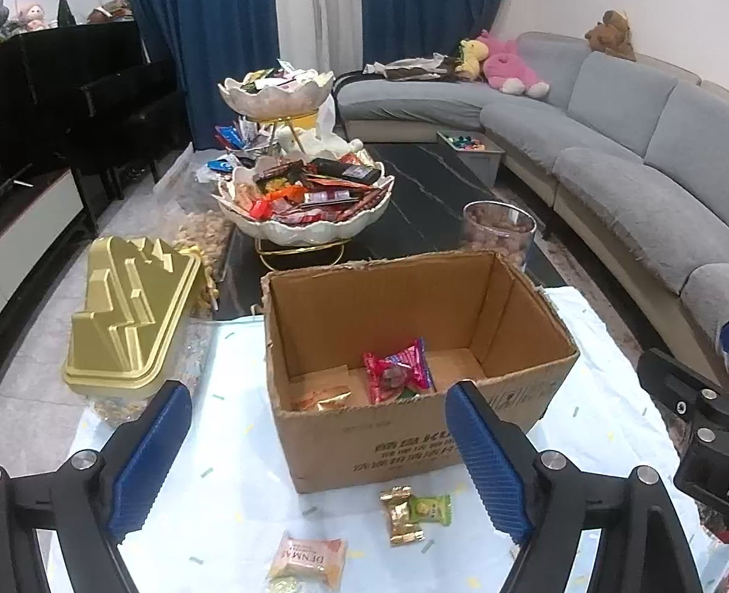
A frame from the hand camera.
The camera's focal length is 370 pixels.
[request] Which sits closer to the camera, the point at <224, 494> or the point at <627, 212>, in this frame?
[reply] the point at <224, 494>
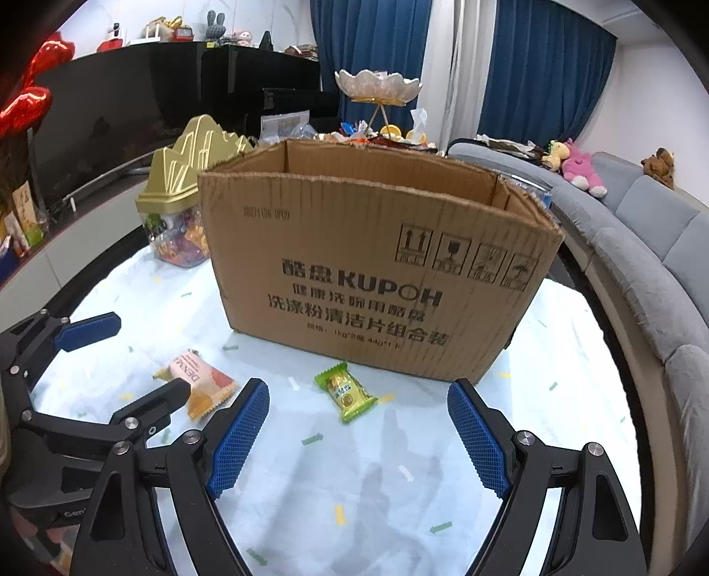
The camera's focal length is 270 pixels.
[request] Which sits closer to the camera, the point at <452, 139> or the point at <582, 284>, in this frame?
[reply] the point at <582, 284>
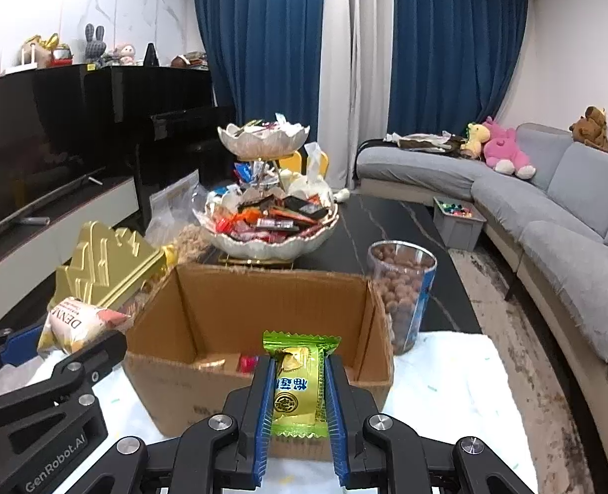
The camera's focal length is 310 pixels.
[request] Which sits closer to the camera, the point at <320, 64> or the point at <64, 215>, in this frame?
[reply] the point at <64, 215>
